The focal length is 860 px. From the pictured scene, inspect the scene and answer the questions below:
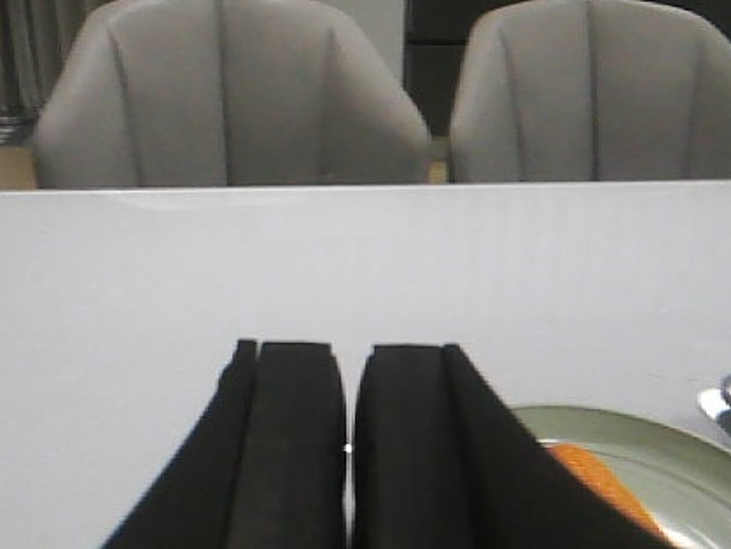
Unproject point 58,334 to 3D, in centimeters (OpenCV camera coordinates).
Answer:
(-20.8, 4.0, 58.7)

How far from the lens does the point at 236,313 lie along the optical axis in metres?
0.622

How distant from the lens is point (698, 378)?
1.854 feet

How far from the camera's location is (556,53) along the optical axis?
1.191 m

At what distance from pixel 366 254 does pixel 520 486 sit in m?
0.648

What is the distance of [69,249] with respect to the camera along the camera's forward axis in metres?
0.713

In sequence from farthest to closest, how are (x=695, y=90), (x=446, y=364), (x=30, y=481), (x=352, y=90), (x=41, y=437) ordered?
(x=695, y=90) > (x=352, y=90) > (x=41, y=437) > (x=30, y=481) > (x=446, y=364)

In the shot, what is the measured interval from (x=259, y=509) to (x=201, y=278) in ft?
1.980

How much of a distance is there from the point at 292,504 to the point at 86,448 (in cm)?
42.3

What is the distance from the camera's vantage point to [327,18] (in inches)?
44.43

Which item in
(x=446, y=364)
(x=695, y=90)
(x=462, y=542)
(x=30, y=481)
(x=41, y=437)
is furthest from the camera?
(x=695, y=90)

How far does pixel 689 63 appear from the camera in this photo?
1.185 metres

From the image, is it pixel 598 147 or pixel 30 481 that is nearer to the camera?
pixel 30 481

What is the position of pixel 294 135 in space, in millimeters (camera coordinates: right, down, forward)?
(-94, -184, 1121)

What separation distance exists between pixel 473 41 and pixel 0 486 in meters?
0.913

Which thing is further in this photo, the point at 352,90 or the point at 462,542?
the point at 352,90

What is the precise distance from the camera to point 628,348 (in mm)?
599

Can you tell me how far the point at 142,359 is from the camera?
562mm

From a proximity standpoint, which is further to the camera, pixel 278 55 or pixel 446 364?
pixel 278 55

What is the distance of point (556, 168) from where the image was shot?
120.9cm

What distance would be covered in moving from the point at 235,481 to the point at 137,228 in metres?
0.707

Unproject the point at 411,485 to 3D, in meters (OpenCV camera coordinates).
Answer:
(0.005, 0.022, 0.091)

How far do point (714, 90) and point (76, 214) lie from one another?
85.7 centimetres
